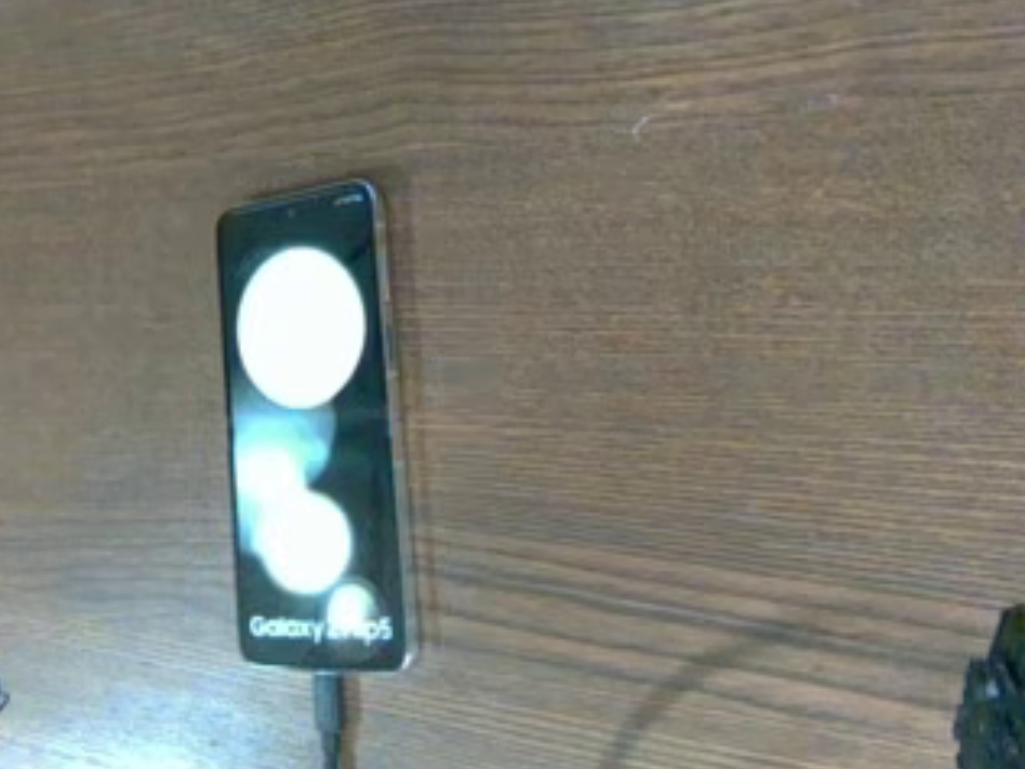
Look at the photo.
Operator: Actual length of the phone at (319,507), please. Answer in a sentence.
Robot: The estimate for the length of the phone at (319,507) is 16.3 cm.
